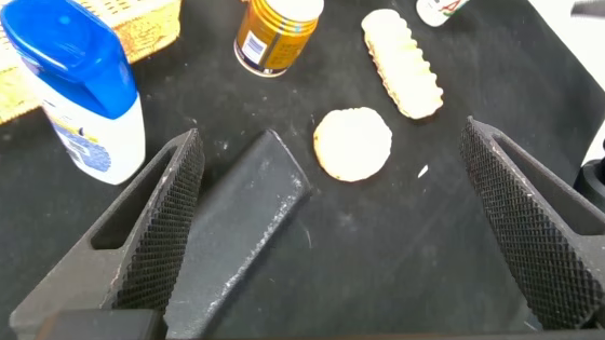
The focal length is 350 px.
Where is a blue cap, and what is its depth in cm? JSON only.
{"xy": [66, 42], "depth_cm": 14.2}
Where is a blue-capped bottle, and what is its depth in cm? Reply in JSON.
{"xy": [76, 67], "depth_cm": 14.2}
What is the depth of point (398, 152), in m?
0.408
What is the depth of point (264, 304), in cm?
29.1
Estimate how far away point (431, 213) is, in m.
0.397
